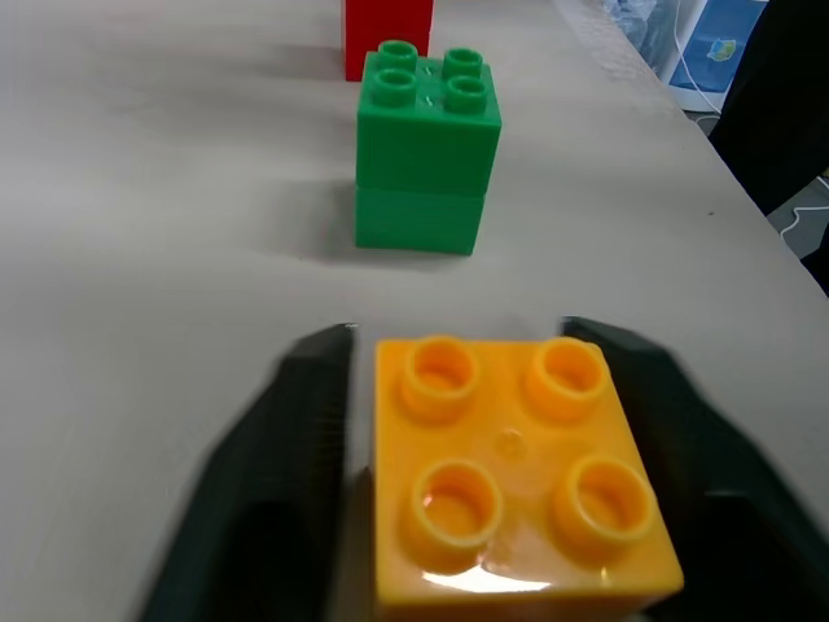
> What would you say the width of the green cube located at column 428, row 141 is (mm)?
31
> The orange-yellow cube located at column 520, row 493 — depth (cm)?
6
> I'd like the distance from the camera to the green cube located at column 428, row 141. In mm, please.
110
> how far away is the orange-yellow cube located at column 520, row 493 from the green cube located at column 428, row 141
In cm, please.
8
